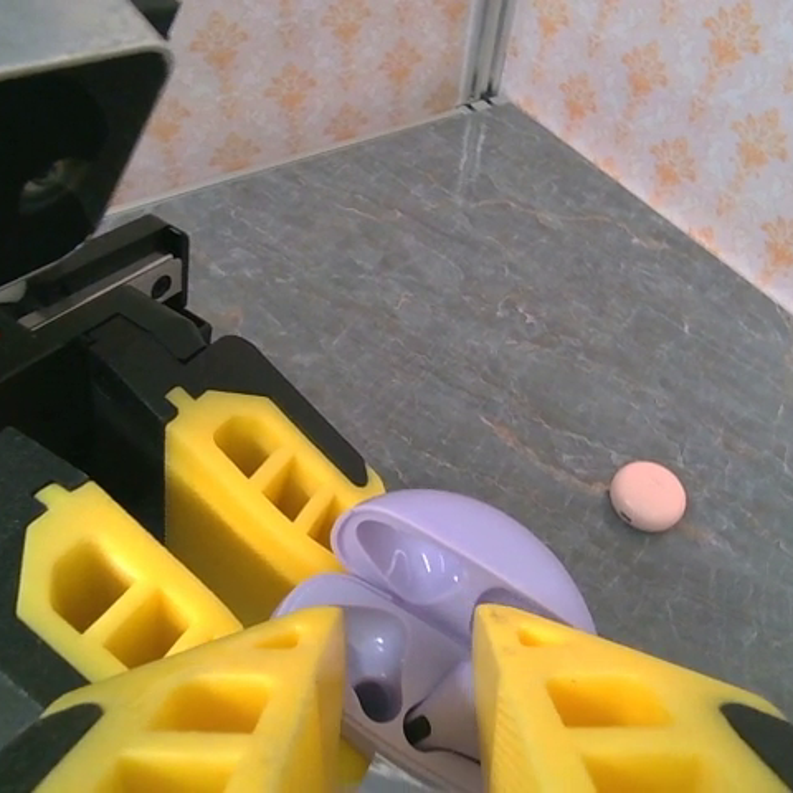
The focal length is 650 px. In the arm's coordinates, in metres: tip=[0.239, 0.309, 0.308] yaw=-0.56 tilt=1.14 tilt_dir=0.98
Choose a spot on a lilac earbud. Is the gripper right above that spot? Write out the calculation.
Lilac earbud: at (438, 721)
Where the gripper would land: (408, 644)
Gap right in the image ≈ 0.004 m
Gap up in the image ≈ -0.010 m
Image right, in the arm's axes = (cos(yaw), sin(yaw)) = (cos(-0.56), sin(-0.56)) = (0.847, -0.531)
Image up, in the arm's axes = (-sin(yaw), cos(yaw)) = (0.531, 0.847)
Move = gap right × image right + gap up × image up = 0.004 × (0.847, -0.531) + (-0.010) × (0.531, 0.847) = (-0.002, -0.011) m
Goal = tip + move = (0.239, 0.309) + (-0.002, -0.011) = (0.237, 0.298) m
Length of the move = √((-0.002)² + (-0.011)²) = 0.011 m
Lined up (within 0.02 m)? 0.011 < 0.02, so yes
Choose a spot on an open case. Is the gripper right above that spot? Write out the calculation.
Open case: at (451, 554)
Where the gripper would land: (408, 644)
Gap right in the image ≈ 0.007 m
Gap up in the image ≈ 0.011 m
Image right, in the arm's axes = (cos(yaw), sin(yaw)) = (cos(-0.56), sin(-0.56)) = (0.847, -0.531)
Image up, in the arm's axes = (-sin(yaw), cos(yaw)) = (0.531, 0.847)
Move = gap right × image right + gap up × image up = 0.007 × (0.847, -0.531) + 0.011 × (0.531, 0.847) = (0.012, 0.006) m
Goal = tip + move = (0.239, 0.309) + (0.012, 0.006) = (0.251, 0.315) m
Length of the move = √(0.012² + 0.006²) = 0.013 m
Lined up (within 0.02 m)? 0.013 < 0.02, so yes
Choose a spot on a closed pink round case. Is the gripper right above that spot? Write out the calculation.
Closed pink round case: at (648, 493)
Where the gripper would land: (408, 644)
Gap right in the image ≈ 0.180 m
Gap up in the image ≈ 0.187 m
Image right, in the arm's axes = (cos(yaw), sin(yaw)) = (cos(-0.56), sin(-0.56)) = (0.847, -0.531)
Image up, in the arm's axes = (-sin(yaw), cos(yaw)) = (0.531, 0.847)
Move = gap right × image right + gap up × image up = 0.180 × (0.847, -0.531) + 0.187 × (0.531, 0.847) = (0.252, 0.063) m
Goal = tip + move = (0.239, 0.309) + (0.252, 0.063) = (0.491, 0.372) m
Length of the move = √(0.252² + 0.063²) = 0.260 m
Lined up (within 0.02 m)? 0.260 ≥ 0.02, so no
